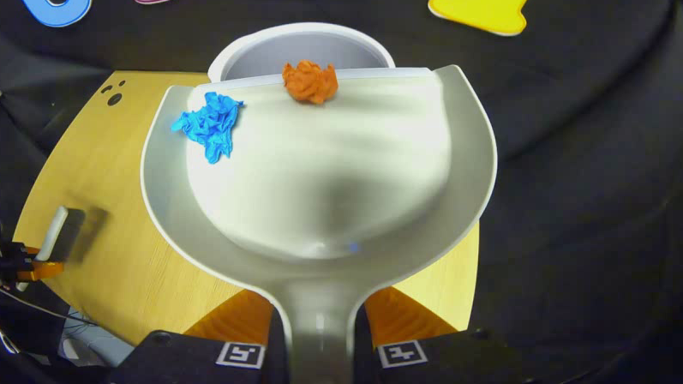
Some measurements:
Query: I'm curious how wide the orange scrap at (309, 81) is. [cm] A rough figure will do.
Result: 3 centimetres.
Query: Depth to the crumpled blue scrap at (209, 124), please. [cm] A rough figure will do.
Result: 17 centimetres.
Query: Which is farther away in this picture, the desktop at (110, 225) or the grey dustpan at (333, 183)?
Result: The desktop.
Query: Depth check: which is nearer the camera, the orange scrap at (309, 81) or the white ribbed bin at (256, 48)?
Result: The orange scrap.
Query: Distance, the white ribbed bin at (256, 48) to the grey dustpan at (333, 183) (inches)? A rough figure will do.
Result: 12 inches.
